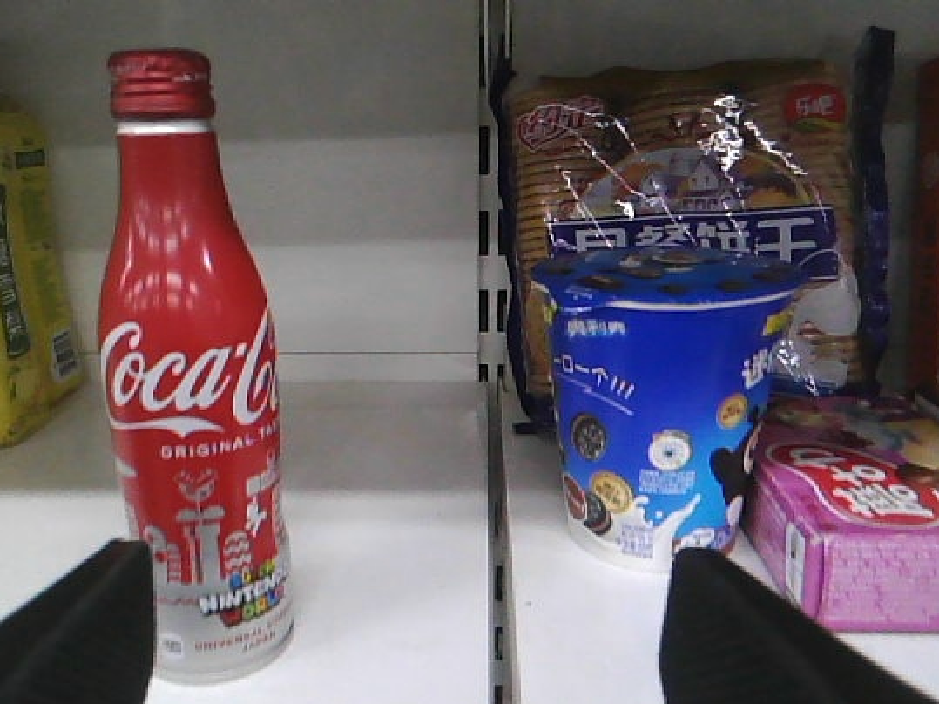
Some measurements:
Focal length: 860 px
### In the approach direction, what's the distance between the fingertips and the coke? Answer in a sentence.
The approach-axis offset between the TCP and the coke is 13.0 centimeters.

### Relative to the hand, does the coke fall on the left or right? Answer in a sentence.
With the gripper as reference, the coke sits to the left.

